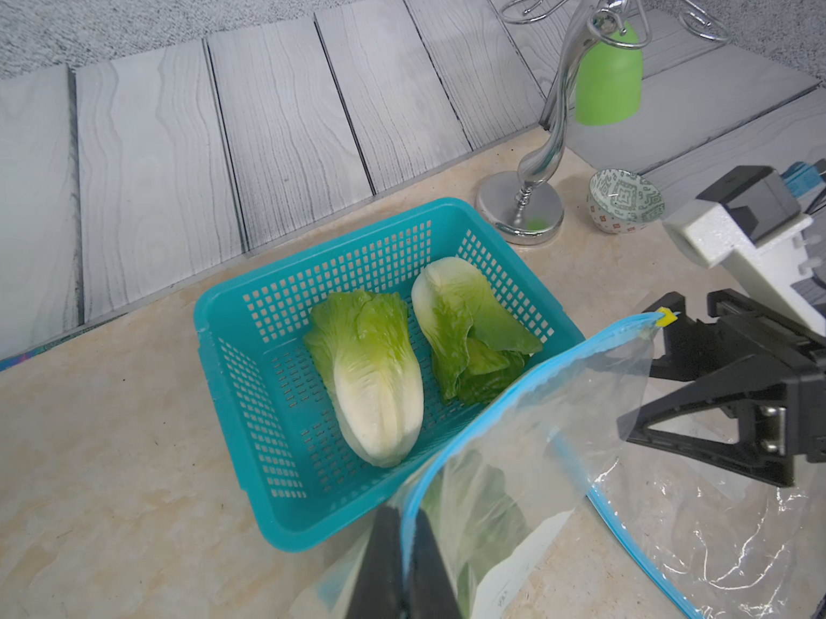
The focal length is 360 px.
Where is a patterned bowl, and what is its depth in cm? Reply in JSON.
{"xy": [623, 199], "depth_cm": 57.3}
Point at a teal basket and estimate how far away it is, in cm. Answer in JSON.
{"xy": [311, 488], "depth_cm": 37.1}
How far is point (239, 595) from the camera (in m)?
0.333
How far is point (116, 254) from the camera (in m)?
0.421
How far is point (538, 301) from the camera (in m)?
0.386
